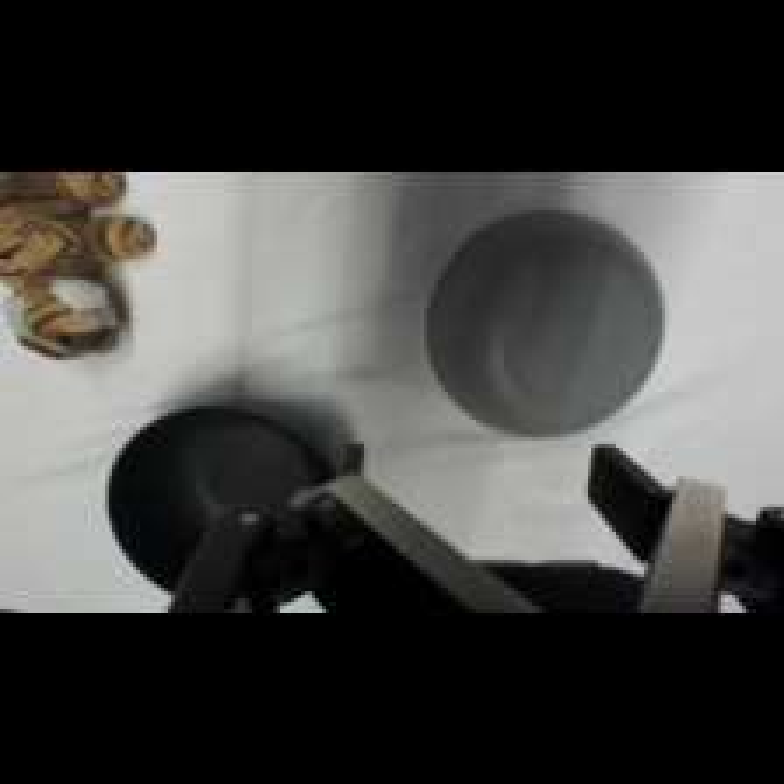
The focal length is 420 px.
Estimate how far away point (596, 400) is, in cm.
28.7
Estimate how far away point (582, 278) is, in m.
0.262
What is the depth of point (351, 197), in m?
0.298
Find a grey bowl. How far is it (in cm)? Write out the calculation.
Pixel: (547, 323)
Edges: (428, 323), (663, 323)
Size in pixels = 663 - 428 = 235 px
True size: about 15.4 cm
Distance from the camera = focal length * true size / size in pixels = 420 * 15.4 / 235 = 27.5 cm
